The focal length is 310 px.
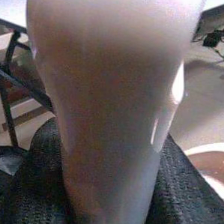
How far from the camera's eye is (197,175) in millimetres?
71

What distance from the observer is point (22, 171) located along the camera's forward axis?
0.067m

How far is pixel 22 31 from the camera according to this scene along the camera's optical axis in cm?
62.2

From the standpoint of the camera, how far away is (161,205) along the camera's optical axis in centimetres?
6.3

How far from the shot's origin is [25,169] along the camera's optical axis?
6.7 centimetres

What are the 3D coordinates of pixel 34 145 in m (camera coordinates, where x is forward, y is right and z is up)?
(0.074, -0.019, -0.008)

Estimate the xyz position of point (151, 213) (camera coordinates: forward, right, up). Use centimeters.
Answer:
(6.5, 0.8, -2.1)

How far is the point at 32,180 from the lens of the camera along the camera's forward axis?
0.207ft

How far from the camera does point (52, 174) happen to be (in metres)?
0.065

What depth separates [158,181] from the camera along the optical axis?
66 millimetres

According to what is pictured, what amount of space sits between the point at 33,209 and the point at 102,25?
3.7 cm

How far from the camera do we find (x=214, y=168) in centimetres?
60.1

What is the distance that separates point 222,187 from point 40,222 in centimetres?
59.7

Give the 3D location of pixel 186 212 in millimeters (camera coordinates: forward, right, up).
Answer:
(60, 14, -19)
